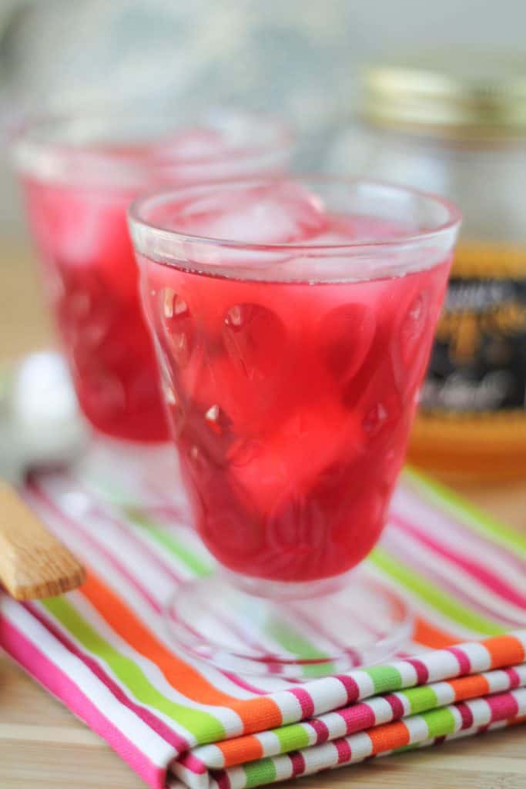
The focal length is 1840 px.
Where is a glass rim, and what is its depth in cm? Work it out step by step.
Pixel: (295, 246)
Opposite edges: (127, 213), (460, 218)
Apparent size = sqrt((460 - 127)^2 + (218 - 213)^2) = 333 px
Real size ≈ 8.6 cm
Distance from the camera = focal length * real size / apparent size = 1840 * 8.6 / 333 = 47.5 cm
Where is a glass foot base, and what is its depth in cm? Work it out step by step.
Pixel: (289, 627)
Opposite edges: (168, 625), (412, 629)
Apparent size = sqrt((412 - 168)^2 + (629 - 625)^2) = 244 px
Real size ≈ 6.7 cm
Distance from the camera = focal length * real size / apparent size = 1840 * 6.7 / 244 = 50.5 cm
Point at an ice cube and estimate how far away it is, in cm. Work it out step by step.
Pixel: (252, 214)
Opposite edges: (173, 212), (325, 214)
Apparent size = sqrt((325 - 173)^2 + (214 - 212)^2) = 152 px
Real size ≈ 4.2 cm
Distance from the camera = focal length * real size / apparent size = 1840 * 4.2 / 152 = 50.8 cm
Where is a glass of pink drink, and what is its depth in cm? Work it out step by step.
Pixel: (291, 399)
Opposite edges: (287, 671), (295, 182)
Apparent size = sqrt((295 - 287)^2 + (671 - 182)^2) = 489 px
Real size ≈ 12.8 cm
Distance from the camera = focal length * real size / apparent size = 1840 * 12.8 / 489 = 48.2 cm
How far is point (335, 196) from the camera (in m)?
0.524
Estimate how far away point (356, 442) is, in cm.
47.7
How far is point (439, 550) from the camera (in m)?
0.560
